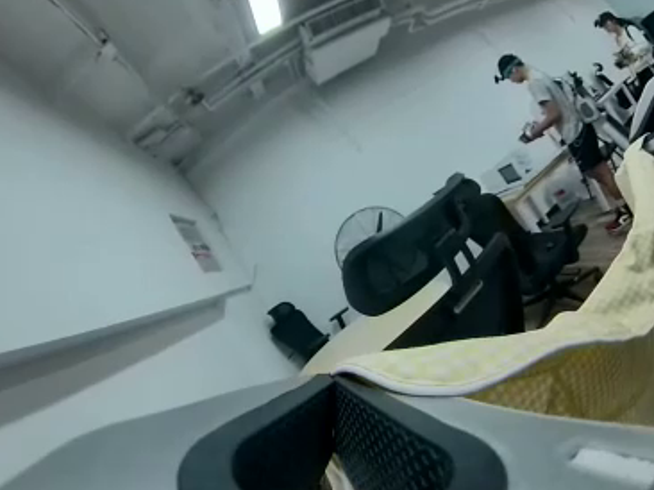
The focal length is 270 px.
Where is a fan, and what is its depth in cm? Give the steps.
Pixel: (374, 220)
Edges: (335, 248), (388, 209)
Apparent size = √((388 - 335)² + (248 - 209)²) = 66 px
Real size ≈ 66.2 cm
Distance = focal length · real size / apparent size = 270 · 66.2 / 66 = 270.8 cm
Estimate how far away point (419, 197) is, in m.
3.045
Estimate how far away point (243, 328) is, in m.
2.254
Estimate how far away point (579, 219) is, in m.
2.348
